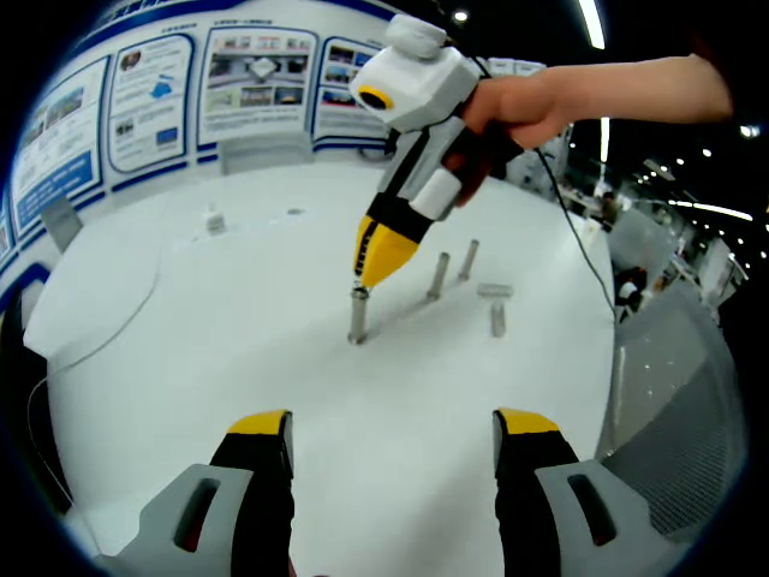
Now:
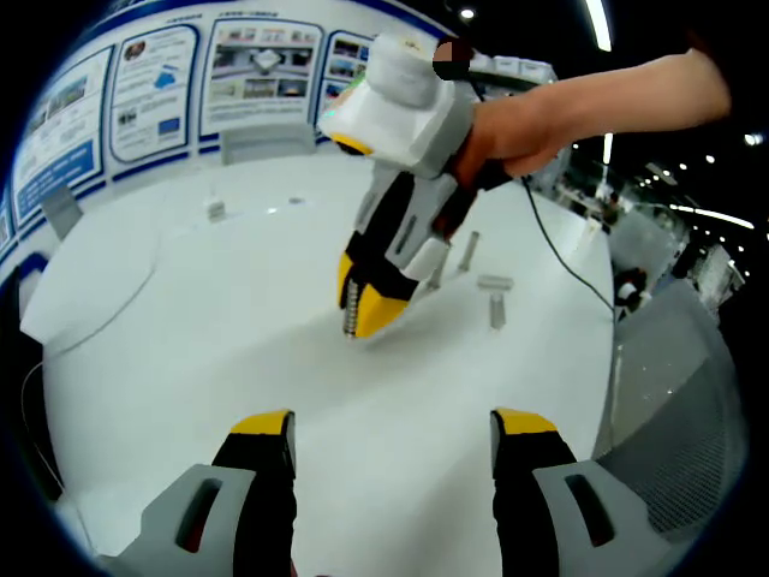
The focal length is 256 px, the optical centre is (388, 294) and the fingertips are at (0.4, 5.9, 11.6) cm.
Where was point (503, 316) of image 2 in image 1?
[504, 324]
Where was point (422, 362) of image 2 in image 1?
[424, 367]
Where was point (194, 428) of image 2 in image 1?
[196, 437]
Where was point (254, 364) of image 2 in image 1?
[256, 372]
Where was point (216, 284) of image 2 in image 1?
[219, 297]
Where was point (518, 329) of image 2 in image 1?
[519, 336]
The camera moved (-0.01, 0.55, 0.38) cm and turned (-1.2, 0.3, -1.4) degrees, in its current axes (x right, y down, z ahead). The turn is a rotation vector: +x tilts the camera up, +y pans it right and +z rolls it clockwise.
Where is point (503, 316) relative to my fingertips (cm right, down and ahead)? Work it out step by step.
Match in image 1: (504, 324)
Lens distortion: small
Without the rotation = (504, 324) rotated by (1.2, -0.3, 1.4) degrees = (501, 321)
Shift in y = 321 − 316 = 5 px, too small to triangulate
Depth by eye ≈ 27.9 cm
Right of the camera ≈ 13.5 cm
Down from the camera ≈ 2.6 cm
From the fingertips = (right, down, depth) − fingertips = (13.5, 2.6, 27.9) − (0.4, 5.9, 11.6) = (13.1, -3.3, 16.3) cm
Is that point where the fingertips would close? no
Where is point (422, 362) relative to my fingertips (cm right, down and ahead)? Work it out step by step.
Match in image 1: (424, 367)
Lens distortion: small
Without the rotation = (424, 367) rotated by (1.2, -0.3, 1.4) degrees = (421, 362)
Shift in x = 421 − 422 = -1 px, too small to triangulate
Depth by eye ≈ 21.4 cm
Right of the camera = (x − centre x) × depth ÷ focal length = (422 − 388) × 21.4 ÷ 256 = 2.8 cm
Down from the camera = (y − centre y) × depth ÷ focal length = (362 − 294) × 21.4 ÷ 256 = 5.7 cm
From the fingertips = (right, down, depth) − fingertips = (2.8, 5.7, 21.4) − (0.4, 5.9, 11.6) = (2.4, -0.2, 9.8) cm
Is that point where the fingertips would close? no
